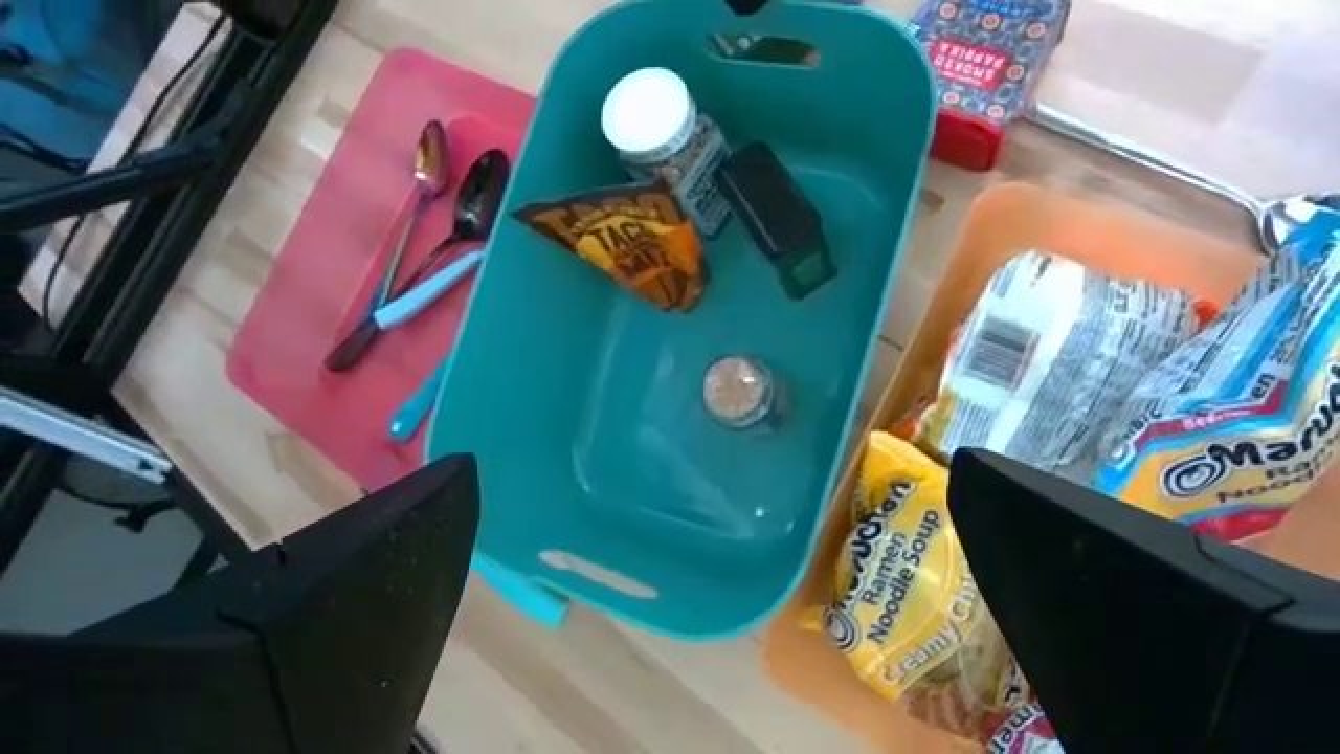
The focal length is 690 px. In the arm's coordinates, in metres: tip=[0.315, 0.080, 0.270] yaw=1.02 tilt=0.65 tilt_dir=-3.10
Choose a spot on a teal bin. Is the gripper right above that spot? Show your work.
Teal bin: pixel (654, 509)
Going straight down, the gripper lands at: (883, 487)
Error right in the image ~ -0.135 m
Error up in the image ~ -0.014 m
Image right, in the arm's axes = (cos(yaw), sin(yaw)) = (cos(1.02), sin(1.02)) = (0.523, 0.852)
Image up, in the arm's axes = (-sin(yaw), cos(yaw)) = (-0.852, 0.523)
Move = error right * image right + error up * image up = -0.135 * (0.523, 0.852) + (-0.014) * (-0.852, 0.523) = (-0.059, -0.122) m
New position = tip + move = (0.315, 0.080) + (-0.059, -0.122) = (0.256, -0.042) m
Length of the move = sqrt((-0.059)**2 + (-0.122)**2) = 0.136 m
Lined up (within 0.02 m)? 0.136 >= 0.02, so no
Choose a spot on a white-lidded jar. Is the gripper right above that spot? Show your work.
White-lidded jar: pixel (666, 139)
Going straight down, the gripper lands at: (883, 487)
Error right in the image ~ -0.084 m
Error up in the image ~ 0.162 m
Image right, in the arm's axes = (cos(yaw), sin(yaw)) = (cos(1.02), sin(1.02)) = (0.523, 0.852)
Image up, in the arm's axes = (-sin(yaw), cos(yaw)) = (-0.852, 0.523)
Move = error right * image right + error up * image up = -0.084 * (0.523, 0.852) + 0.162 * (-0.852, 0.523) = (-0.182, 0.013) m
New position = tip + move = (0.315, 0.080) + (-0.182, 0.013) = (0.133, 0.093) m
Length of the move = sqrt((-0.182)**2 + 0.013**2) = 0.182 m
Lined up (within 0.02 m)? 0.182 >= 0.02, so no
